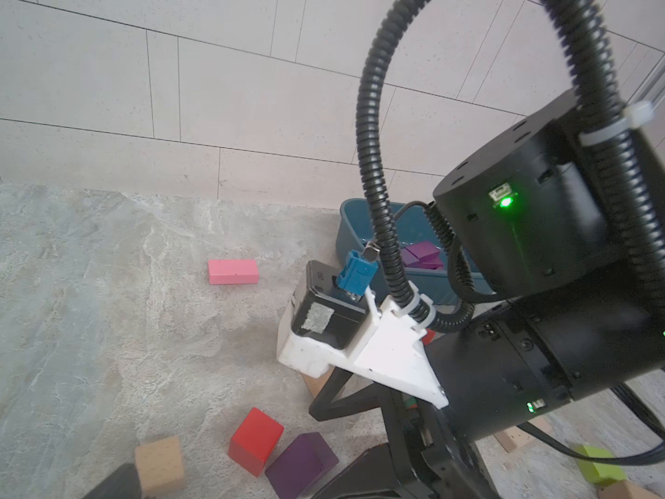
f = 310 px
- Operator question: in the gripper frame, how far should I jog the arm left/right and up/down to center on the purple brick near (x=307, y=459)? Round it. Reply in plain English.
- The sideways and vertical offset from the gripper's axis to the purple brick near (x=307, y=459) is 1 cm right and 12 cm down.
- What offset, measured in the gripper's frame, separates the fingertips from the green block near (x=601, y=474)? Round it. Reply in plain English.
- The TCP reaches the green block near (x=601, y=474) after a tool-frame translation of 28 cm right, 18 cm down and 12 cm forward.
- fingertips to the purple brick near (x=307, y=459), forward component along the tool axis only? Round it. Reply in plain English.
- Counting only the direction the gripper points, the purple brick near (x=307, y=459) is ahead of the jaw tips by 9 cm.
